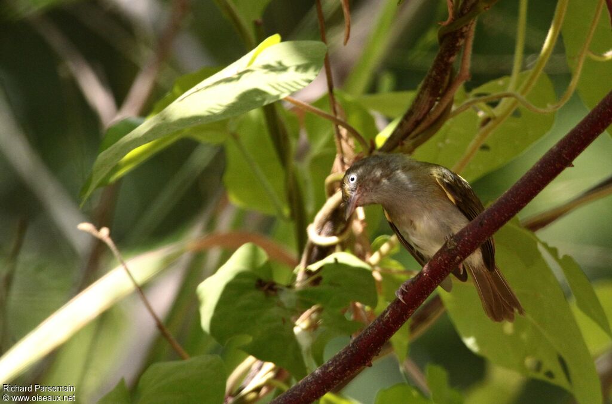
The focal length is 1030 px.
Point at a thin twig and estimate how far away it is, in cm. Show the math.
Location: (116, 252)
Edge pixels: (90, 223), (185, 358)
Size in pixels = √((185 - 90)² + (358 - 223)²) = 165 px
Real size ≈ 7.4 cm
Depth = focal length · real size / size in pixels = 1030 · 7.4 / 165 = 46.2 cm
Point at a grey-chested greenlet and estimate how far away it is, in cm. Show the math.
Location: (430, 219)
Edge pixels: (363, 158), (524, 311)
Size in pixels = √((524 - 363)² + (311 - 158)²) = 222 px
Real size ≈ 11.3 cm
Depth = focal length · real size / size in pixels = 1030 · 11.3 / 222 = 52.4 cm
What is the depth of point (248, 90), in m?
0.38
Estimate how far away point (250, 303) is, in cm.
44.6
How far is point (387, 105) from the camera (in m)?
0.54
